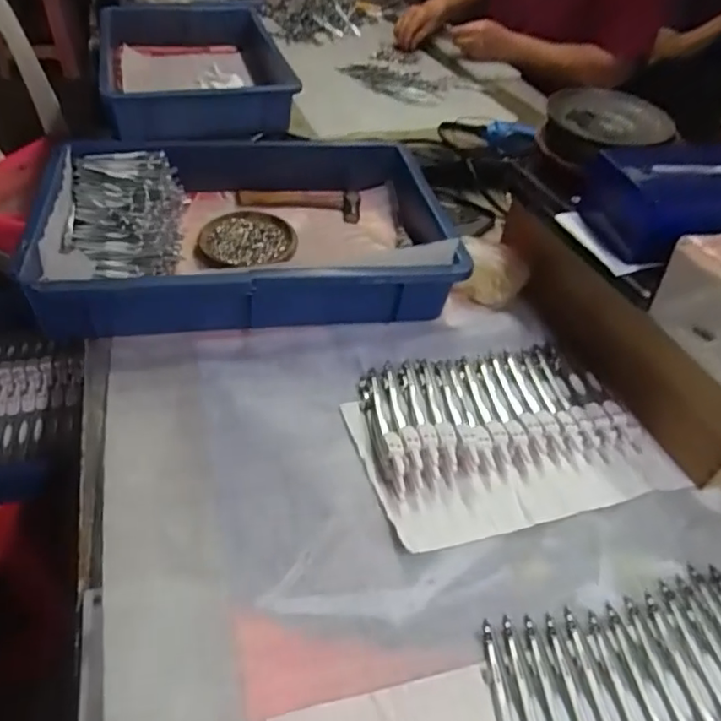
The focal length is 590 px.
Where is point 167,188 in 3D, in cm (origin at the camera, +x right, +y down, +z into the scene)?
(-23.6, -20.9, 69.0)

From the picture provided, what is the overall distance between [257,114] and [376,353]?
529mm

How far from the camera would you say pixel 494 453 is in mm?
501

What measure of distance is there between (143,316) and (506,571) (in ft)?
1.25

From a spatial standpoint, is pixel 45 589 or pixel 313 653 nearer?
pixel 313 653

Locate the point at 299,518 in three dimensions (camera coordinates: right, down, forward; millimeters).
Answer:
(-48, 119, 450)

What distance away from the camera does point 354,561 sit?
43.4cm

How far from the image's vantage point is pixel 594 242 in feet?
1.77

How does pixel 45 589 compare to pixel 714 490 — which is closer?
pixel 714 490

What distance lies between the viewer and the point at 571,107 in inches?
24.89

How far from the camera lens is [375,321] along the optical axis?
2.071ft

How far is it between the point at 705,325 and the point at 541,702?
11.43 inches

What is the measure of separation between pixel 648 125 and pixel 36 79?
1267mm

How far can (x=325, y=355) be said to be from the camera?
0.58 m

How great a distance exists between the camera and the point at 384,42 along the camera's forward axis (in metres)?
1.31

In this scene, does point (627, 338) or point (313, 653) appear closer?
point (313, 653)

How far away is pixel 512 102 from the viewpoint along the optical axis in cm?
113.5

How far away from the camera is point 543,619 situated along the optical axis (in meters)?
0.42

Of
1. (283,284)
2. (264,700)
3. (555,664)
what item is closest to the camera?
(264,700)

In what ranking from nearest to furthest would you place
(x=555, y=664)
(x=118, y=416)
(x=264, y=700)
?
(x=264, y=700) → (x=555, y=664) → (x=118, y=416)

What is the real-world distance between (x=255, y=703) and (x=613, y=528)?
297 mm

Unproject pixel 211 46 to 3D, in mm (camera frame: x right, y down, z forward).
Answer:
(-311, -651, 1179)

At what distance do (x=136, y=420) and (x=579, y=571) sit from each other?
14.40 inches
